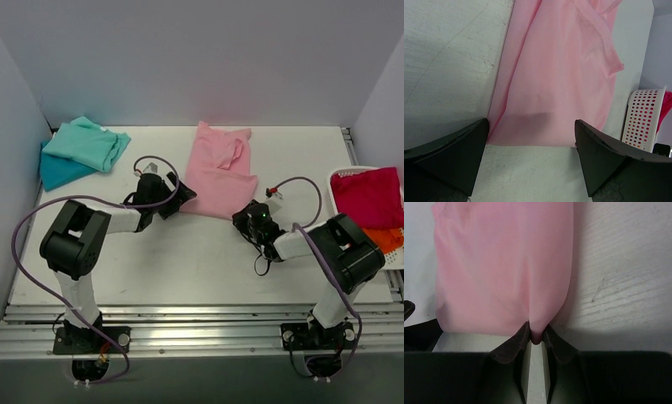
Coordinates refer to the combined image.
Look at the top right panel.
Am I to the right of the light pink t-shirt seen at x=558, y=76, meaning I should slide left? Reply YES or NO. NO.
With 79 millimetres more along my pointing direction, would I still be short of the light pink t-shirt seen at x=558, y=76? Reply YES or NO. NO.
